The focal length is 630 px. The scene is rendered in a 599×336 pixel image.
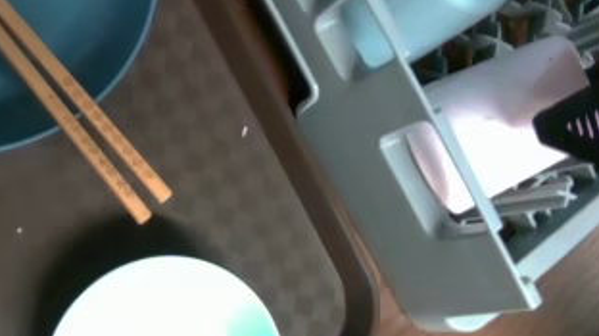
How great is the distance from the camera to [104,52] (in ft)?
1.029

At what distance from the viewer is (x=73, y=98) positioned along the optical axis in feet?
0.899

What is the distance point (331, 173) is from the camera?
15.39 inches

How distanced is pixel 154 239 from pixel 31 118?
0.304ft

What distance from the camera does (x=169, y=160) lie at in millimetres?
349

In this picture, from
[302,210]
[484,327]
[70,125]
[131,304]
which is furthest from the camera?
[484,327]

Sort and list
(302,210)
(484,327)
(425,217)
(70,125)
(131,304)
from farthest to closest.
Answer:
(484,327) → (302,210) → (425,217) → (131,304) → (70,125)

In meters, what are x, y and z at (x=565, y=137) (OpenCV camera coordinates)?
(0.116, -0.012, 0.301)

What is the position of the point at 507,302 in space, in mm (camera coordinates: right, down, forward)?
(107, 71, 339)

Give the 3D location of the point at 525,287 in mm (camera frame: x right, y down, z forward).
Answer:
(111, 60, 328)

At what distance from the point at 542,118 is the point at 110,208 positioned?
21.6 cm

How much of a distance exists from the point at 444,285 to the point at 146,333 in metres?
0.172

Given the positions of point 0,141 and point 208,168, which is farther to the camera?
point 208,168

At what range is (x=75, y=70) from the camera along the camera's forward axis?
318 millimetres

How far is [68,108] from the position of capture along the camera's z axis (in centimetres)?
27.6

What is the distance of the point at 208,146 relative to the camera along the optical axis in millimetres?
361

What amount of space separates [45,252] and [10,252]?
0.018 meters

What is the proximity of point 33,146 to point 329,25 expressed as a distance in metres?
0.167

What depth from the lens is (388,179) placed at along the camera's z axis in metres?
0.359

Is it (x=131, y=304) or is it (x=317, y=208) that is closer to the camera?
(x=131, y=304)

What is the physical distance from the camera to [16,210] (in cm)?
30.6

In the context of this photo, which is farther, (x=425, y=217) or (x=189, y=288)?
(x=425, y=217)

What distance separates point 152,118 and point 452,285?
19.4 centimetres
